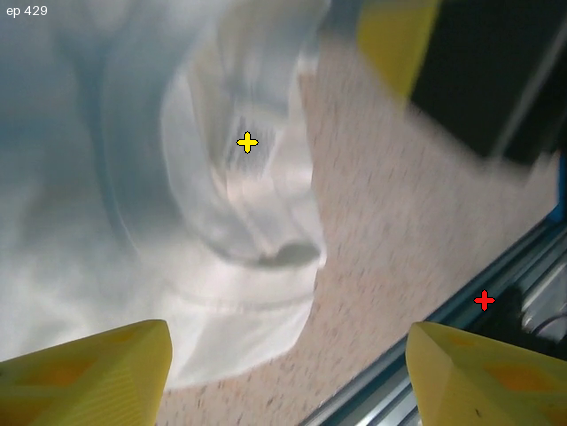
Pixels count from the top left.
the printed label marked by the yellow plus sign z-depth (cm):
18.9
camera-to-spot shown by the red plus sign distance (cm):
38.9
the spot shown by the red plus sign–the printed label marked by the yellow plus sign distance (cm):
34.8
